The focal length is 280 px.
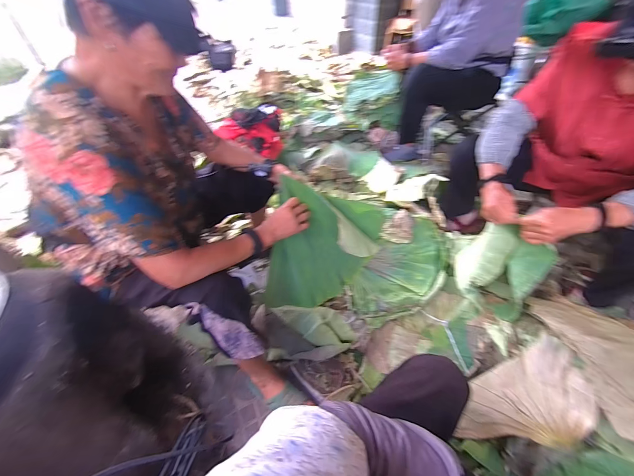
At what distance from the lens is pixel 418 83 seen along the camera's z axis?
1.40 meters

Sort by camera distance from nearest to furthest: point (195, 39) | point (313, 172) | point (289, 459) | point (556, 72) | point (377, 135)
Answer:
1. point (289, 459)
2. point (195, 39)
3. point (556, 72)
4. point (313, 172)
5. point (377, 135)

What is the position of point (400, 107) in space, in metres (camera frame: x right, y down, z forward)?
(0.423, -0.665, 1.421)

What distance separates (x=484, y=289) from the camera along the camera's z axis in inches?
36.26

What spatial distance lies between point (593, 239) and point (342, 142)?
3.987ft

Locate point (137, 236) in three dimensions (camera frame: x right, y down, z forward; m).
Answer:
(-0.307, -0.003, 0.476)

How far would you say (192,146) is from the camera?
0.74m

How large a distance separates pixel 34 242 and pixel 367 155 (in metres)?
1.59

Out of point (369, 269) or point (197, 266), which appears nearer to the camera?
point (197, 266)

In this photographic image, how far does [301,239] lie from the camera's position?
759mm

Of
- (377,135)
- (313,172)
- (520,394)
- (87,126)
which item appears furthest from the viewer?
(377,135)

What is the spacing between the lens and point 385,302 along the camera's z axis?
944 mm

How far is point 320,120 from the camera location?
5.406 feet

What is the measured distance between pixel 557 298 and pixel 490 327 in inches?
7.79

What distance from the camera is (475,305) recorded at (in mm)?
910

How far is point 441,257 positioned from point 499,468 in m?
0.59

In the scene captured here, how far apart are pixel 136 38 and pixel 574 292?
51.56 inches

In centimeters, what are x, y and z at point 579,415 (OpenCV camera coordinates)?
(54.4, 36.8, 58.0)

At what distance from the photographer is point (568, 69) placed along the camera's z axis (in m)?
0.75

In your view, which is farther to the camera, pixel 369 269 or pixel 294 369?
pixel 369 269

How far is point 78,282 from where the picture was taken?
64.1cm

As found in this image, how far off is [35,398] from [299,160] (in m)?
1.35

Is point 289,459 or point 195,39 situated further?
point 195,39
